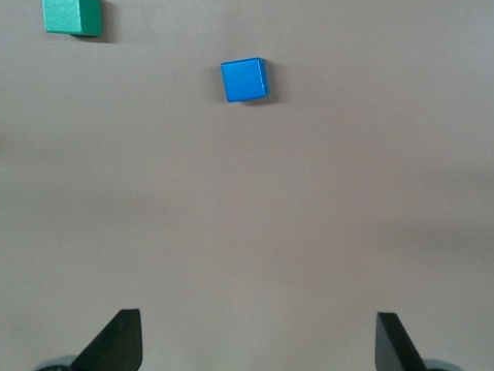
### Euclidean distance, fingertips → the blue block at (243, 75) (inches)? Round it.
15

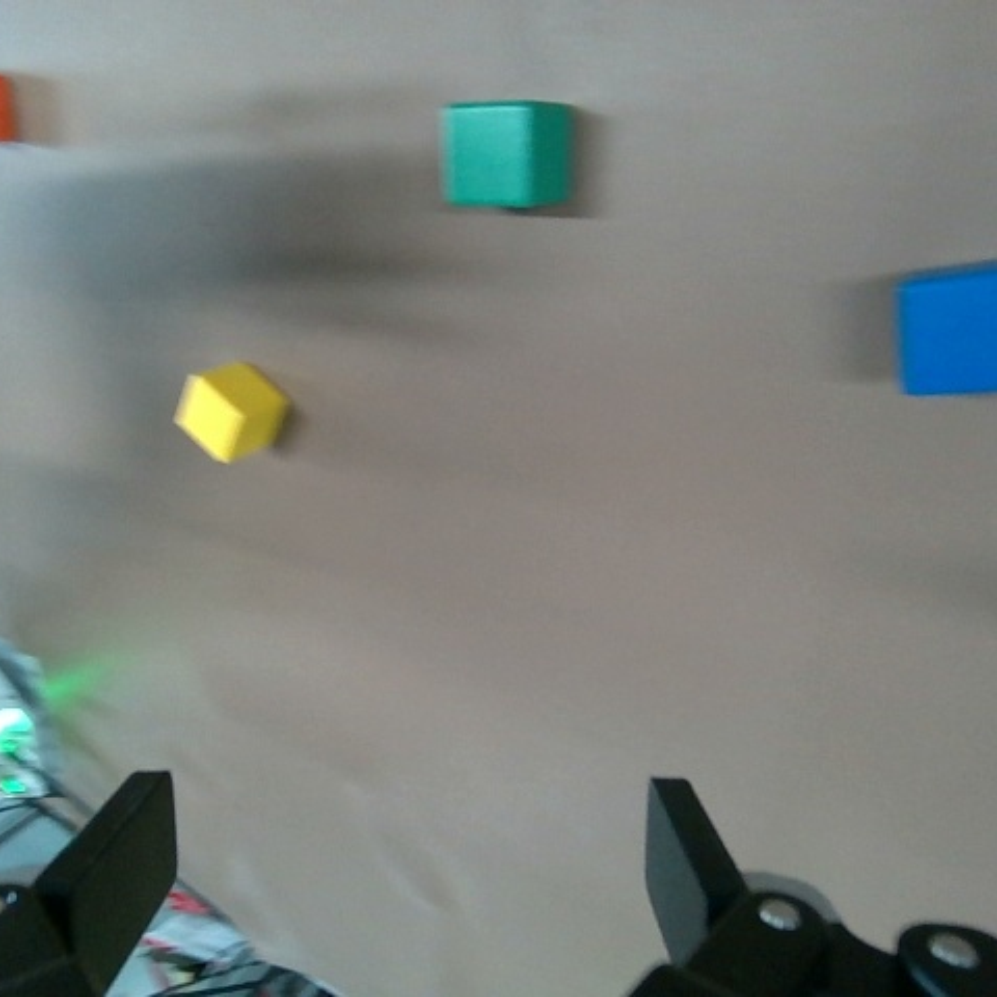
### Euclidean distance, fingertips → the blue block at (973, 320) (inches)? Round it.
12

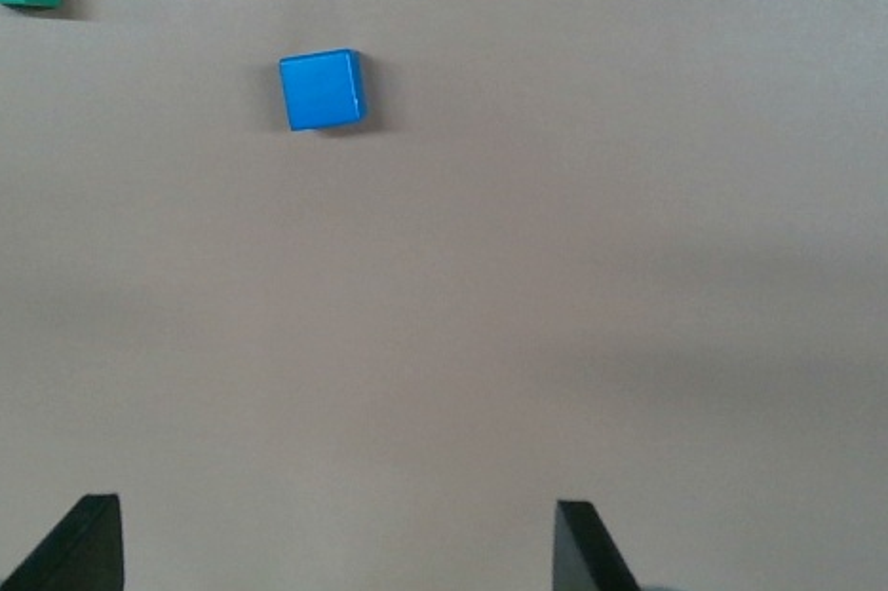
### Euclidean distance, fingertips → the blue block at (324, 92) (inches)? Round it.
15

